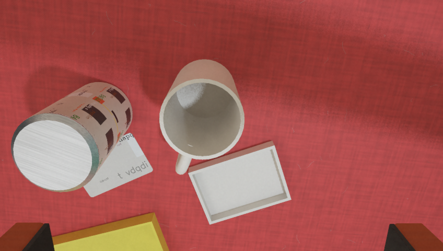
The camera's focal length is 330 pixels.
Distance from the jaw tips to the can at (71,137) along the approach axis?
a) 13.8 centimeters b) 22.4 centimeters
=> a) 13.8 centimeters
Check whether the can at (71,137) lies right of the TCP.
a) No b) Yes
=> a) No
